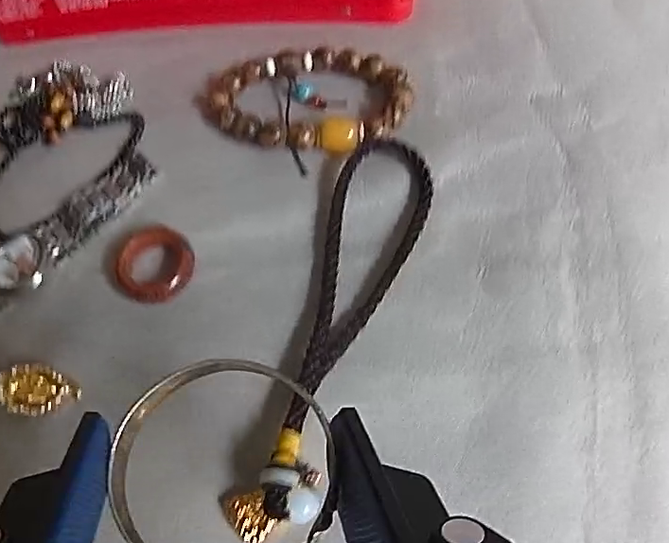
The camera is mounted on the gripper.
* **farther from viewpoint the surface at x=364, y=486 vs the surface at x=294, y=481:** The surface at x=294, y=481.
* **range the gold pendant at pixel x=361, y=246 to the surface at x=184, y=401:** 81 millimeters.
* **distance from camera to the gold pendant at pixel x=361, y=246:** 206 millimeters.
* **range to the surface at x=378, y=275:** 200 millimeters.
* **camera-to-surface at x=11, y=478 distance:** 166 millimeters.
